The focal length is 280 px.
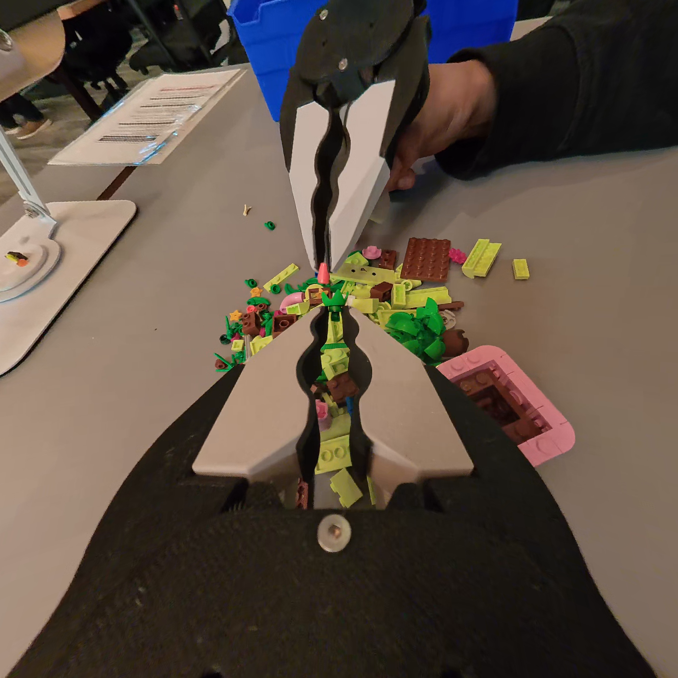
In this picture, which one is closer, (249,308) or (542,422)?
(542,422)

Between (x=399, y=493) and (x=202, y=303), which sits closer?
(x=399, y=493)

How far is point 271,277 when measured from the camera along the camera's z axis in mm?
239

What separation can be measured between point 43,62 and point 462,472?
1.249 feet

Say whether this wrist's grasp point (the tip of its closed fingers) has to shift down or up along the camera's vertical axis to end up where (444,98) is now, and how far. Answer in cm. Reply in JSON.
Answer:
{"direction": "up", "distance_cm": 15.5}

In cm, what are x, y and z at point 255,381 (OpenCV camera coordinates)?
(-2.6, 1.3, 8.8)

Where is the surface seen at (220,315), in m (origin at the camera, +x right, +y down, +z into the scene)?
(-0.095, -0.018, 0.227)

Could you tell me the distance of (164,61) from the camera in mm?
1603

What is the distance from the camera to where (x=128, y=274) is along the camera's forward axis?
0.269 metres

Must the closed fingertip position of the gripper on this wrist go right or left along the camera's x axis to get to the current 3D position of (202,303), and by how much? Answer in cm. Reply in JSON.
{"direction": "left", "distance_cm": 11.3}

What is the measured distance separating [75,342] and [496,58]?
0.397 m

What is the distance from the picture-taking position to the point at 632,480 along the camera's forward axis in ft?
0.442

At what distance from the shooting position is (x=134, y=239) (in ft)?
0.976

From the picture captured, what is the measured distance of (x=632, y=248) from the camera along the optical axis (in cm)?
19.7

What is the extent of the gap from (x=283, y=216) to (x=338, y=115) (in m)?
0.120

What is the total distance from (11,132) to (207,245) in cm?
416.3

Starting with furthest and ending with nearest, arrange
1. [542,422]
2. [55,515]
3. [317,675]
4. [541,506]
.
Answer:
[55,515]
[542,422]
[541,506]
[317,675]

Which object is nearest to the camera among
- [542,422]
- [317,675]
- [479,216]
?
[317,675]

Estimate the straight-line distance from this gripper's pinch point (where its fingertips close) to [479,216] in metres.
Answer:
0.168

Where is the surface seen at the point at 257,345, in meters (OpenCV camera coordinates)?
(-0.054, 0.004, 0.191)

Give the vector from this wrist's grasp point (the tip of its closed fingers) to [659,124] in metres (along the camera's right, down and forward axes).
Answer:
(0.239, -0.146, 0.060)

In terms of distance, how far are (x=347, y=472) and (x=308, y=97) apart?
0.220 metres

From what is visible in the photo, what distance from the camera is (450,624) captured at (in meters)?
0.041

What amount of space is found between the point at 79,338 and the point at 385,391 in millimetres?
278

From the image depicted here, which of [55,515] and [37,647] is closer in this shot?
[37,647]

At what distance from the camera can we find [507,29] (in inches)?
11.90

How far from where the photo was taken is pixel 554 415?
107 millimetres
